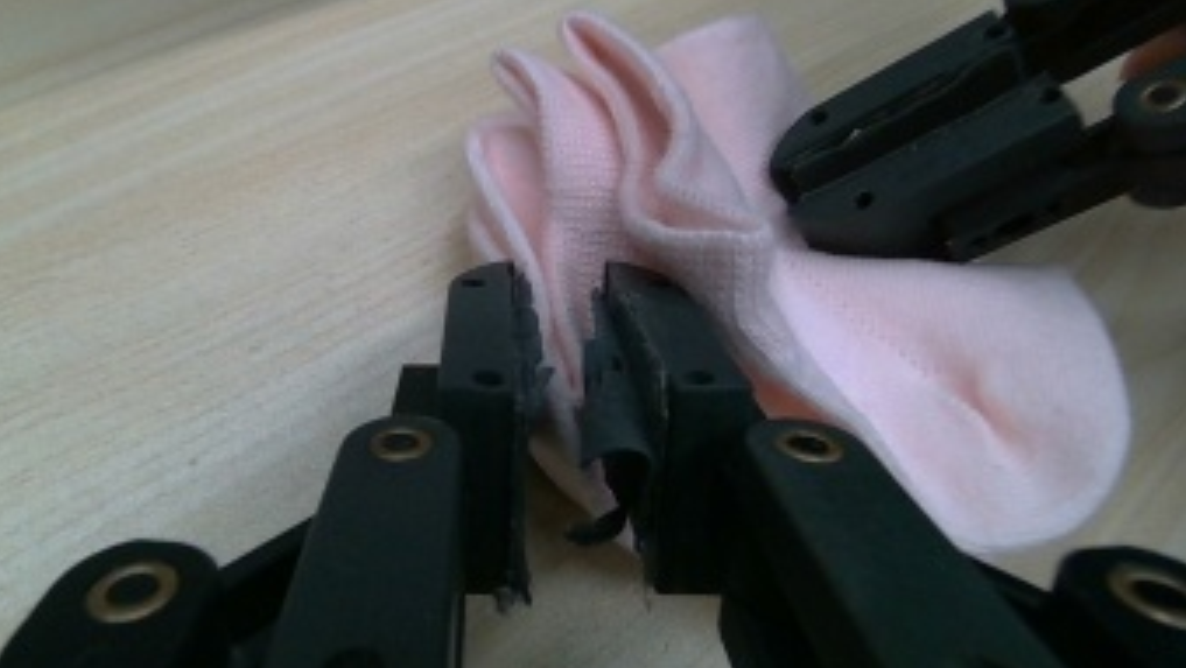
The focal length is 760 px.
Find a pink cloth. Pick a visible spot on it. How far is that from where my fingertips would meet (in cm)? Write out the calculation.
Where the fingertips would meet: at (562, 334), depth ≈ 11.2 cm
Pink cloth: at (949, 358), depth ≈ 9.5 cm
Forward = object depth − fingertip depth = 9.5 − 11.2 = -1.7 cm
Right of the fingertips ≈ 4.8 cm
Down from the fingertips ≈ 0.2 cm
Distance = √(forward² + right² + down²) = √((-1.7)² + 4.8² + 0.2²) = 5.1 cm
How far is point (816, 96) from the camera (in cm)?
17.4
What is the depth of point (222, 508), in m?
0.102
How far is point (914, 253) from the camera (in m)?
0.107
